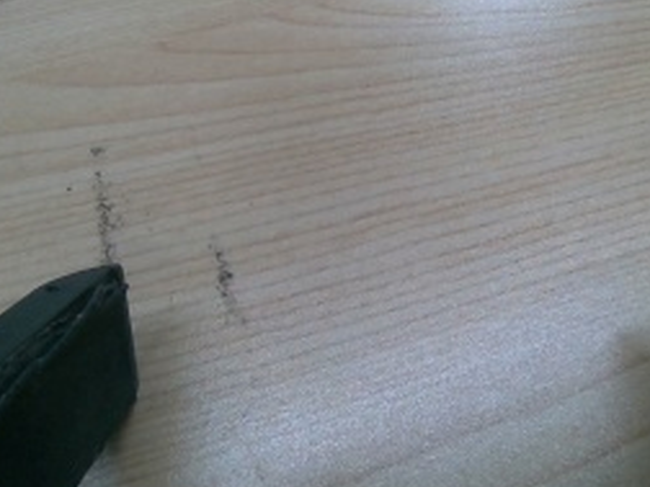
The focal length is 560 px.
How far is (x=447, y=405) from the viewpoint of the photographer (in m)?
0.099

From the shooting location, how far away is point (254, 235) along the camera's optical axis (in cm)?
11.4

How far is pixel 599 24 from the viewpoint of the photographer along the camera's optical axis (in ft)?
0.453

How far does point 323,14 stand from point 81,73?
6.0 centimetres

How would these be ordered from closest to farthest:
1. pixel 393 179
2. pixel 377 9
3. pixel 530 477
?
1. pixel 530 477
2. pixel 393 179
3. pixel 377 9

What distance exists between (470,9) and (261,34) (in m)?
0.053

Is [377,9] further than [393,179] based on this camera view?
Yes

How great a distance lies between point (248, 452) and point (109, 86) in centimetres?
8.8

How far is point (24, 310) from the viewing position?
72 millimetres

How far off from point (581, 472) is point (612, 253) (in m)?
0.044

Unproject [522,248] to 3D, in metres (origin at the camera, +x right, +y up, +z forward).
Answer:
(0.040, -0.001, 0.112)

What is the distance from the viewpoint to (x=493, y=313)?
10.6cm

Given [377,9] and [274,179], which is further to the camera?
[377,9]

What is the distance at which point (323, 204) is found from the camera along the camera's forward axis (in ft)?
0.383

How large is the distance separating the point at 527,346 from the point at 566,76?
0.223 ft

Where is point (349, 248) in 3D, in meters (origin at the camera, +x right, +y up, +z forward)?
(0.005, -0.001, 0.112)

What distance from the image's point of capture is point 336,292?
4.26 inches

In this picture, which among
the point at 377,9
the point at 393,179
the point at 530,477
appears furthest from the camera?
the point at 377,9

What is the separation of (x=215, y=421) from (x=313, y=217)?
44 mm

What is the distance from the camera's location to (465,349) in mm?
103

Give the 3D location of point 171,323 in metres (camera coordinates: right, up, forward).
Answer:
(-0.029, -0.015, 0.106)

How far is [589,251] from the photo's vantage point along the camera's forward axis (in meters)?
0.111

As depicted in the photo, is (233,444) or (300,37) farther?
(300,37)
